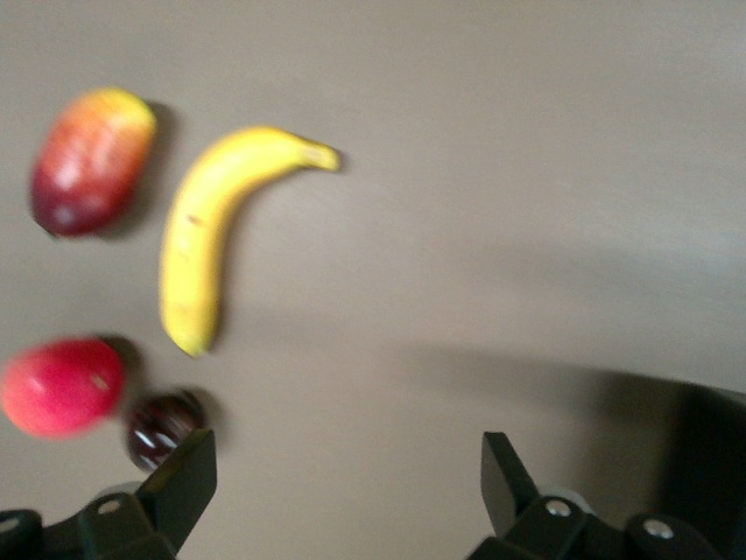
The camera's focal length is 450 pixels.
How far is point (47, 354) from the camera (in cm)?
32.8
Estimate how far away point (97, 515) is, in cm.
10.0
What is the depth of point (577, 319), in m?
0.329
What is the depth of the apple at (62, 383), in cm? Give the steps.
Physical size: about 7.1 cm
Edge pixels: (62, 340), (62, 436)
Apparent size = 436 - 340 = 96 px
Distance = focal length * physical size / apparent size = 450 * 7.1 / 96 = 33.3 cm
